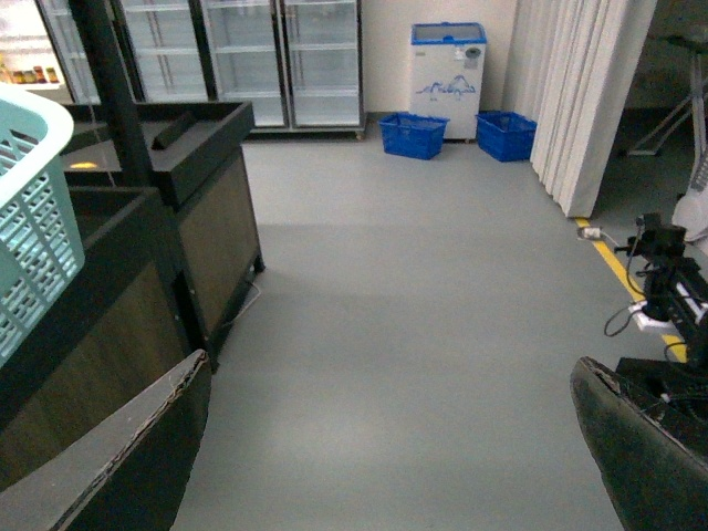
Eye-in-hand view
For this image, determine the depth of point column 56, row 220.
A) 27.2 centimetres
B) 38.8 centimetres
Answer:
B) 38.8 centimetres
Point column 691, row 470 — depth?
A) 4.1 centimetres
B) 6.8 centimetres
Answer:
B) 6.8 centimetres
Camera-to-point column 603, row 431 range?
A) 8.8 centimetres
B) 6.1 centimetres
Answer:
A) 8.8 centimetres
